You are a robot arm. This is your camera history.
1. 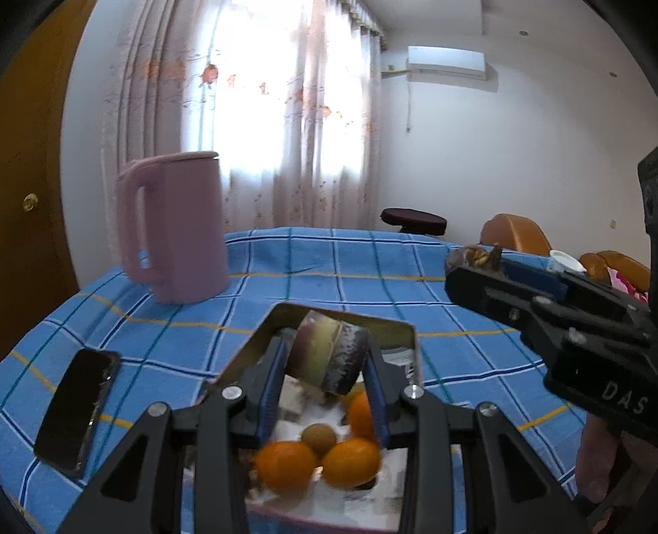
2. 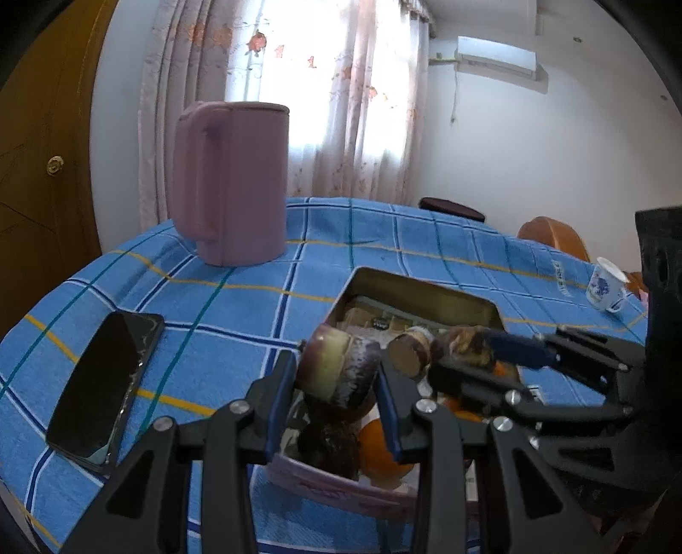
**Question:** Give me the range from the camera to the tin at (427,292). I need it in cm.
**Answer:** 24.7

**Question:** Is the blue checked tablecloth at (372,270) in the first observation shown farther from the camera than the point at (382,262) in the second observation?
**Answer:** Yes.

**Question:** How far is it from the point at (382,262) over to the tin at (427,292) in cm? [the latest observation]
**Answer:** 14.4

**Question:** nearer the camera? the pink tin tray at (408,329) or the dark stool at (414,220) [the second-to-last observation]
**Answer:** pink tin tray

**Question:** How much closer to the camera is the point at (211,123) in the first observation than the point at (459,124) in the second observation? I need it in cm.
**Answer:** 110.6

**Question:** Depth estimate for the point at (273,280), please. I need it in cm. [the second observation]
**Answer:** 30.1

